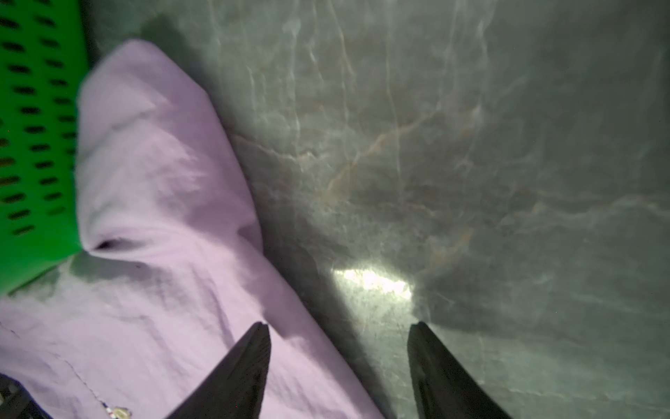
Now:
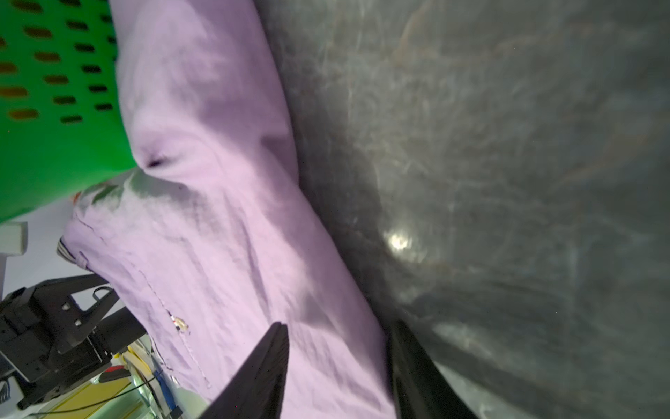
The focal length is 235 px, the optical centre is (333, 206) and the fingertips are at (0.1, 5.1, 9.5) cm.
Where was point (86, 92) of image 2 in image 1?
[41, 202]
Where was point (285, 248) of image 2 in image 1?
[259, 308]
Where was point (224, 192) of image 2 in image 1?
[192, 266]
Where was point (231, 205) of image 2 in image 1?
[199, 278]
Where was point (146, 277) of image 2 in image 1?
[74, 367]
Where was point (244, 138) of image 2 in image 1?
[224, 232]
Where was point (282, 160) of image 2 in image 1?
[254, 244]
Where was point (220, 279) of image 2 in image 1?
[185, 350]
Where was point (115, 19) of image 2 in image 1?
[81, 135]
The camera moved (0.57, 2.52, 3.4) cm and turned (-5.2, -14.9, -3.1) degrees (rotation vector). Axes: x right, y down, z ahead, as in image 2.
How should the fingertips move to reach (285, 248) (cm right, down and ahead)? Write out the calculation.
In image 1: (259, 308)
Lens distortion: small, but non-square pixels can throw off triangulation
Depth ≈ 9.3 cm
Right of the camera ≈ -1.9 cm
Down from the camera ≈ 1.5 cm
Offset = (right, down, depth) − fingertips = (-1.9, 1.5, 9.3) − (0.1, 5.1, 9.5) = (-2.0, -3.6, -0.2) cm
If I closed now, would that point be between the fingertips? no
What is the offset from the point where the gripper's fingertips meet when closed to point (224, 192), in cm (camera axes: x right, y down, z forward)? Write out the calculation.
In image 1: (192, 266)
Lens distortion: small, but non-square pixels can throw off triangulation
Depth ≈ 10.8 cm
Right of the camera = (x − centre x) × depth / focal length = (224 − 333) × 10.8 / 235 = -5.0 cm
Down from the camera = (y − centre y) × depth / focal length = (192 − 206) × 10.8 / 235 = -0.6 cm
Offset = (right, down, depth) − fingertips = (-5.0, -0.6, 10.8) − (0.1, 5.1, 9.5) = (-5.1, -5.7, 1.3) cm
If I closed now, would that point be between the fingertips? no
